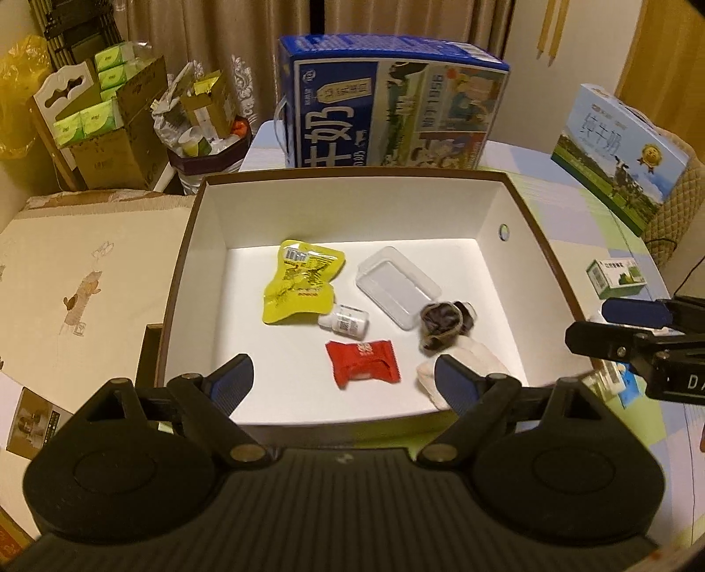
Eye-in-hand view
[request] Depth reading at the surface at (306,319)?
A) 22 inches
B) 14 inches
[reply] B
[request] Depth reading at the surface at (308,16)?
A) 42 inches
B) 74 inches
[reply] A
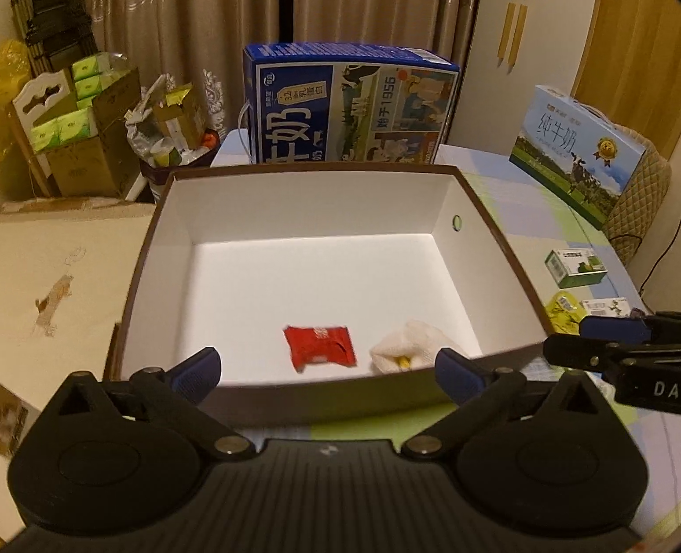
[request] Depth reading at the surface at (177,10)?
A) 128 inches
B) 71 inches
C) 22 inches
D) 39 inches
[reply] D
[request] Depth reading at the surface at (114,323)?
A) 24 inches
B) 37 inches
[reply] A
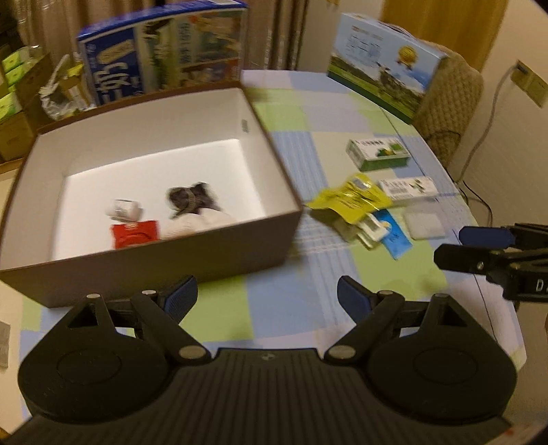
[request] Depth reading at the surface at (287,45)?
A) 28 inches
B) 49 inches
[reply] B
[request] Depth reading at the surface at (289,276)?
A) 22 inches
B) 12 inches
C) 40 inches
[reply] B
